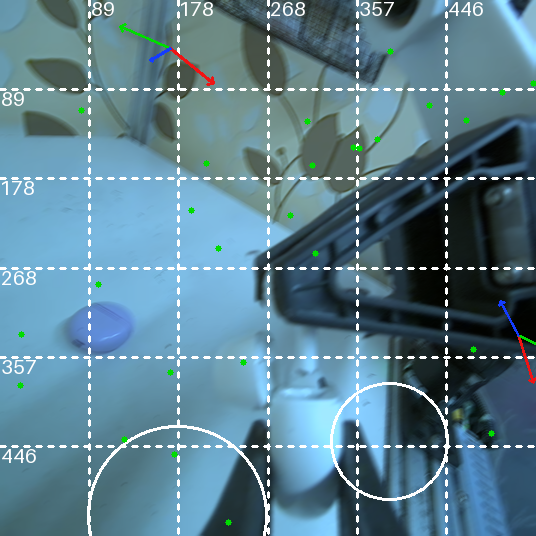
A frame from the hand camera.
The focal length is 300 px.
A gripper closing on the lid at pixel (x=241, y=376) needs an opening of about two centimetres.
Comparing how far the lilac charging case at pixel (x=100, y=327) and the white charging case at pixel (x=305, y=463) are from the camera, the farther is the lilac charging case.
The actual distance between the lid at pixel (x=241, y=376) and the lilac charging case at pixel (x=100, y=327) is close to twenty-four centimetres.
